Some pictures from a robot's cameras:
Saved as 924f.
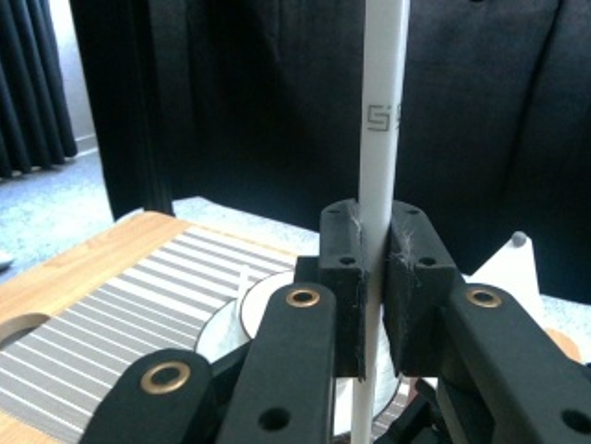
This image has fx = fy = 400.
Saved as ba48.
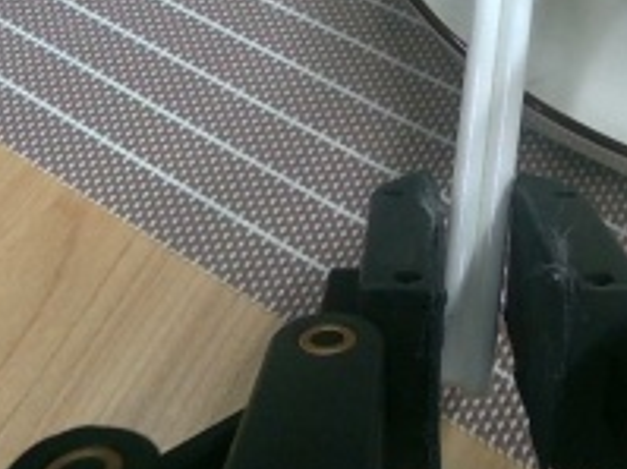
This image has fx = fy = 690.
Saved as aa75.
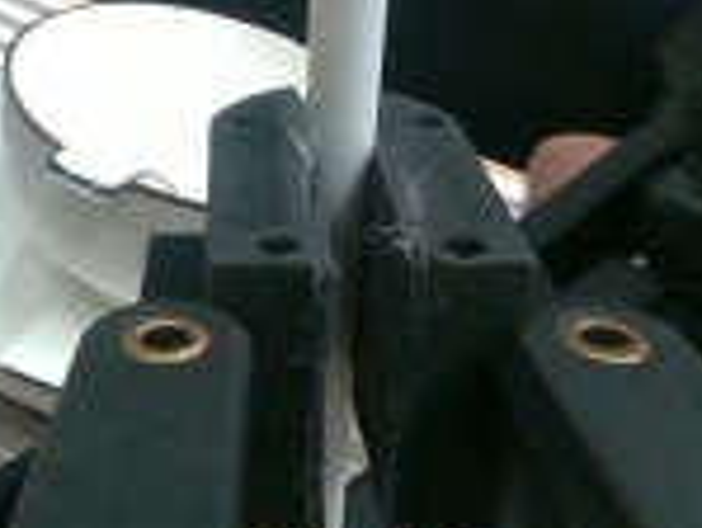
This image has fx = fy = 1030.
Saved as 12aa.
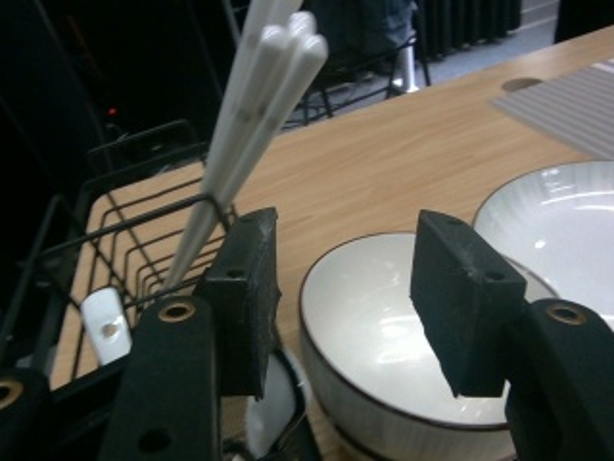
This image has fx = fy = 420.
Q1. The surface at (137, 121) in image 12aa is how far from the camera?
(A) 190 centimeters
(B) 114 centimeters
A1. (A) 190 centimeters

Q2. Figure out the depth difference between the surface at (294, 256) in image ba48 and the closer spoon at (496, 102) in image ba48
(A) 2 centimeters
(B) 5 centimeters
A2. (B) 5 centimeters

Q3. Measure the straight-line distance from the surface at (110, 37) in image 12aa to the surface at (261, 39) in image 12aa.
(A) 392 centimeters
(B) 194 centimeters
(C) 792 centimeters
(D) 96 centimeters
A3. (B) 194 centimeters

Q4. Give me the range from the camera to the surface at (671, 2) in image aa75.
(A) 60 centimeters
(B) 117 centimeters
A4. (B) 117 centimeters

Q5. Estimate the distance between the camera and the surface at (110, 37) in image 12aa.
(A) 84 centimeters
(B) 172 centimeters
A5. (B) 172 centimeters

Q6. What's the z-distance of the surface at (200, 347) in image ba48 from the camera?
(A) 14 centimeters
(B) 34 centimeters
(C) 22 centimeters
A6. (A) 14 centimeters

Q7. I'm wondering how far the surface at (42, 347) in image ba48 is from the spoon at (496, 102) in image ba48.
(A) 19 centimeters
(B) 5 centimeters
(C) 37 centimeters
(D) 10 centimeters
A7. (D) 10 centimeters

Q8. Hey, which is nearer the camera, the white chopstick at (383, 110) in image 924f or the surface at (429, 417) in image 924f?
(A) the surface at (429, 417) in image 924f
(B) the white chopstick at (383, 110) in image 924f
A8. (B) the white chopstick at (383, 110) in image 924f

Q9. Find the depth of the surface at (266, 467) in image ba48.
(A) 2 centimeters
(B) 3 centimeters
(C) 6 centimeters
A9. (C) 6 centimeters

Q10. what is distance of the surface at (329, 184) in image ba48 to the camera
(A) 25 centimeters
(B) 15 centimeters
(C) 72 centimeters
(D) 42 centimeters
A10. (B) 15 centimeters

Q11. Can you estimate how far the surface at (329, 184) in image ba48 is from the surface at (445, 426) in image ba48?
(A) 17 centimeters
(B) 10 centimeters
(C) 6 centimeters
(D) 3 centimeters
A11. (C) 6 centimeters

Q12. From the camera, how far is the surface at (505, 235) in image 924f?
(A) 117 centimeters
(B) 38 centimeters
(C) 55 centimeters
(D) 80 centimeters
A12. (A) 117 centimeters

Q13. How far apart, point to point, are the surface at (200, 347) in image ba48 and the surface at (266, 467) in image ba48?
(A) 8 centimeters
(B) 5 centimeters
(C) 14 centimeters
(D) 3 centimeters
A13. (A) 8 centimeters

